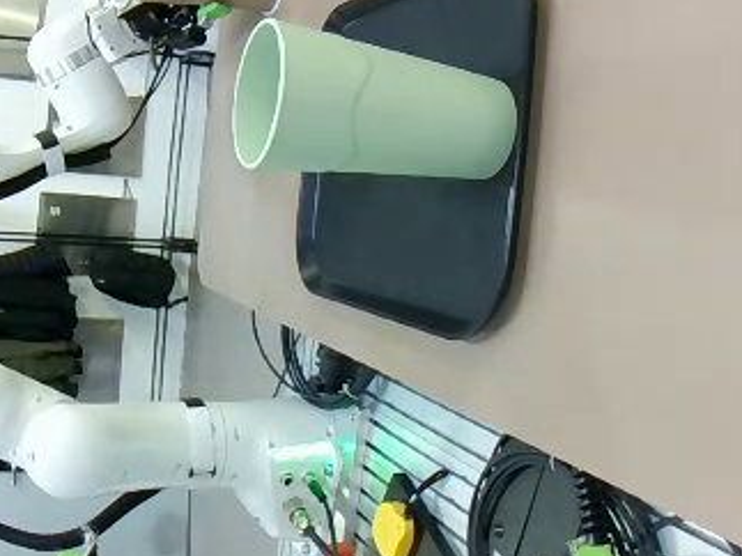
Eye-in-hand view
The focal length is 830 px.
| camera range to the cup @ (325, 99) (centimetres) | 43.4 |
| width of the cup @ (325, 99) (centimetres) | 7.2 |
